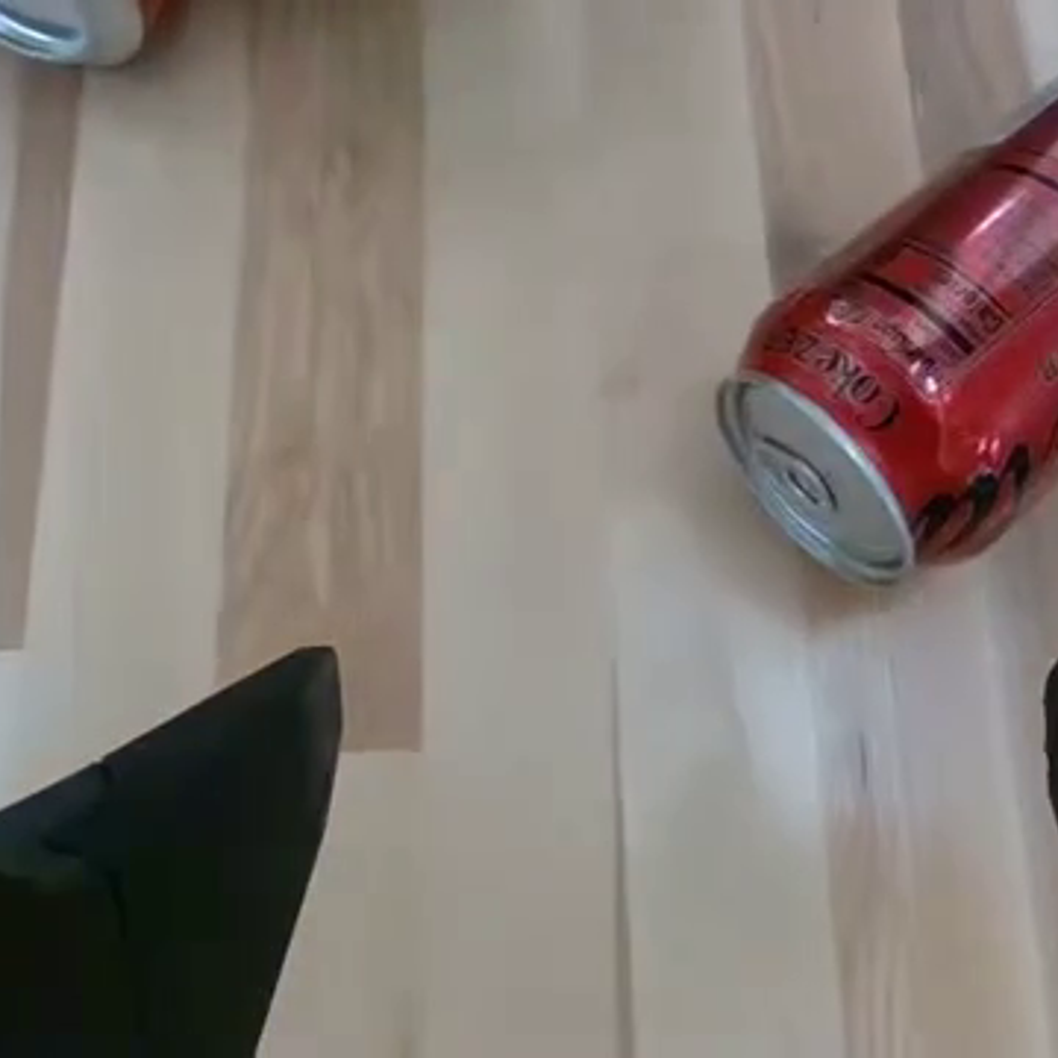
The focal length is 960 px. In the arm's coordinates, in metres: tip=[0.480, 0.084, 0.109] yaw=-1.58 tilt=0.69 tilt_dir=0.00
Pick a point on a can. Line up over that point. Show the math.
Can: at (968, 342)
Where the gripper would land: (662, 772)
Offset right in the picture: about 0.052 m
Offset up in the picture: about 0.067 m
Picture right, in the arm's axes = (cos(yaw), sin(yaw)) = (cos(-1.58), sin(-1.58)) = (-0.009, -1.000)
Picture up, in the arm's axes = (-sin(yaw), cos(yaw)) = (1.000, -0.009)
Move = offset right * picture right + offset up * picture up = 0.052 * (-0.009, -1.000) + 0.067 * (1.000, -0.009) = (0.067, -0.053) m
Goal = tip + move = (0.480, 0.084) + (0.067, -0.053) = (0.547, 0.031) m
Distance to move = sqrt(0.067^2 + (-0.053)^2) = 0.085 m
Lined up before moving (within 0.02 m)? 0.085 >= 0.02, so no
